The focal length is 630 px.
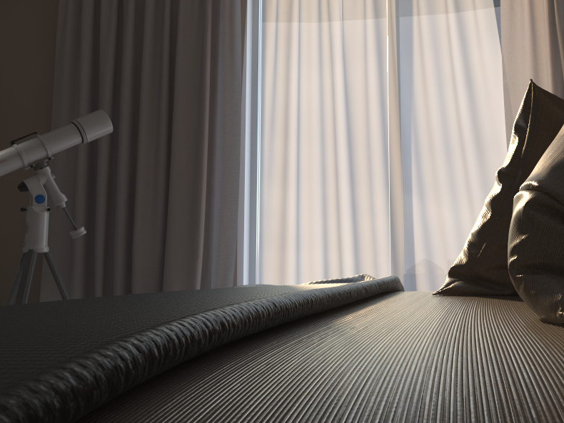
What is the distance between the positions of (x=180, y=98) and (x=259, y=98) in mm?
420

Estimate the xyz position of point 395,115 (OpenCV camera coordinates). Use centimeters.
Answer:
(62, -52, 336)

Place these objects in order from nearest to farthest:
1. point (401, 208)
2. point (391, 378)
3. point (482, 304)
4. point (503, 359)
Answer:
point (391, 378)
point (503, 359)
point (482, 304)
point (401, 208)

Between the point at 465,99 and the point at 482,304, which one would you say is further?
the point at 465,99

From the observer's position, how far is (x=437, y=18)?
3.38 m

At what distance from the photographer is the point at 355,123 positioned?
3367mm

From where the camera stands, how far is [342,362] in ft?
1.43

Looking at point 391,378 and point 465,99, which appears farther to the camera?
point 465,99

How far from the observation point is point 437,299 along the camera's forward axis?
111 cm

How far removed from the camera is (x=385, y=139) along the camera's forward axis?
338cm

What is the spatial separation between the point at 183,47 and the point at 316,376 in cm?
331

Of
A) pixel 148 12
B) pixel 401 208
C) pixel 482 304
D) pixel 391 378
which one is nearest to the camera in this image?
pixel 391 378

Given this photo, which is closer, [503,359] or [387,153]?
[503,359]

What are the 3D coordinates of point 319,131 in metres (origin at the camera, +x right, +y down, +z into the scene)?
(0.21, -0.44, 3.44)

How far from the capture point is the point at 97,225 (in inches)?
136

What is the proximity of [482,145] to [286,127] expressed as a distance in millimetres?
1080

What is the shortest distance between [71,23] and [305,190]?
161cm

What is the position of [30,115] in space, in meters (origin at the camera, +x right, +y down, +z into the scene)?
(-1.40, -0.54, 3.76)

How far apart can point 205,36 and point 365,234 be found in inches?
54.5

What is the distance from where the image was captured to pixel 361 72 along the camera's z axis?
340cm

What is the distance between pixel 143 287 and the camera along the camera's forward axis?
3.35 meters

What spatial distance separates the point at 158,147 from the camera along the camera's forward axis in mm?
3468

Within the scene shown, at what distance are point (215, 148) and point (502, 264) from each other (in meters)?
2.52
